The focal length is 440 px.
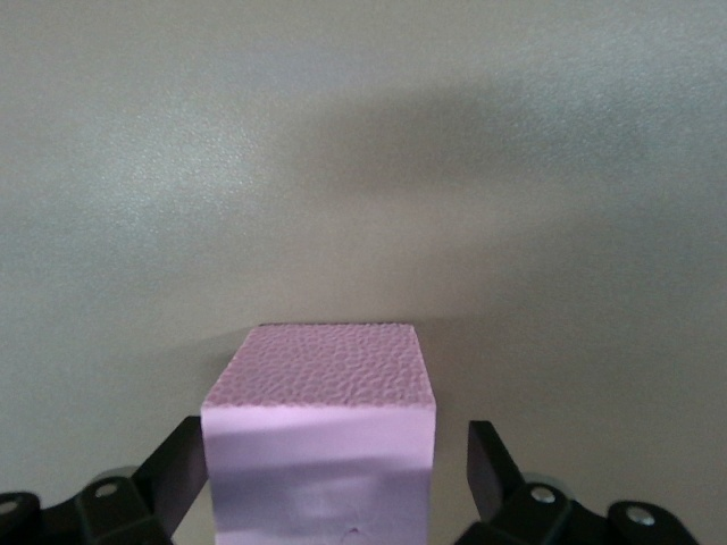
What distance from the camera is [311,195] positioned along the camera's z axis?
15.6 centimetres

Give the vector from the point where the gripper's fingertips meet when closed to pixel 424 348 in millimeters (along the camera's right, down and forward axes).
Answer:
(33, -35, 7)

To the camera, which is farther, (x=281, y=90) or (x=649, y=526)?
(x=281, y=90)

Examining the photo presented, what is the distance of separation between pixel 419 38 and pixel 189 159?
0.088 m

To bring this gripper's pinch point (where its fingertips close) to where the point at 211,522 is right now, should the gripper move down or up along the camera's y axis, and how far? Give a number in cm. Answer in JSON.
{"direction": "down", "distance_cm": 4.6}

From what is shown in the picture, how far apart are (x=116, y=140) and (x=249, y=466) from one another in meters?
0.118

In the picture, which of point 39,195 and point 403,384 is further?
point 39,195

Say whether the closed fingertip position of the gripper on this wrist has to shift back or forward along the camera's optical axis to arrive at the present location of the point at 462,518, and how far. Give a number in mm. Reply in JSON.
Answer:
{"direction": "forward", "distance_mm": 27}

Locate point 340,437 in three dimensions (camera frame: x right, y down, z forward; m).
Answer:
(-0.007, 0.041, 0.112)

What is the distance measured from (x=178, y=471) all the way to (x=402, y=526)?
65mm

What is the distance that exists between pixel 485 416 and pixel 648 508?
3.27 inches

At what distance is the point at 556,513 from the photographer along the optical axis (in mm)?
98

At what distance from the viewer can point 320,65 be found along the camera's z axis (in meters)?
0.146

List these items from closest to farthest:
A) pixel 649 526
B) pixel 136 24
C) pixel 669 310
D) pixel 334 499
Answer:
pixel 649 526 → pixel 334 499 → pixel 136 24 → pixel 669 310

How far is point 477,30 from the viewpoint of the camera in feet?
0.468

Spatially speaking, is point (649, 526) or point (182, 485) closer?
point (649, 526)

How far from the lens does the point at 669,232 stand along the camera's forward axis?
0.159 metres

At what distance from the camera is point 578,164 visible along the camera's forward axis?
0.503 ft

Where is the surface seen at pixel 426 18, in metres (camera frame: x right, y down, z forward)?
(0.019, -0.084, 0.142)

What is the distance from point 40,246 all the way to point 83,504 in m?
0.105

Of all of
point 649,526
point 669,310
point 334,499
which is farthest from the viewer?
point 669,310

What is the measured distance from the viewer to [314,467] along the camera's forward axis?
4.49 inches

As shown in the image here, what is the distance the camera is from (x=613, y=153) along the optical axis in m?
0.152

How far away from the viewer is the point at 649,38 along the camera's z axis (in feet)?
0.470

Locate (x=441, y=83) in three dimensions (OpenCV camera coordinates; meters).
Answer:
(0.025, -0.065, 0.147)

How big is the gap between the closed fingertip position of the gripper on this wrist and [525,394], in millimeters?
76

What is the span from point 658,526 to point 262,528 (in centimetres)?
9.5
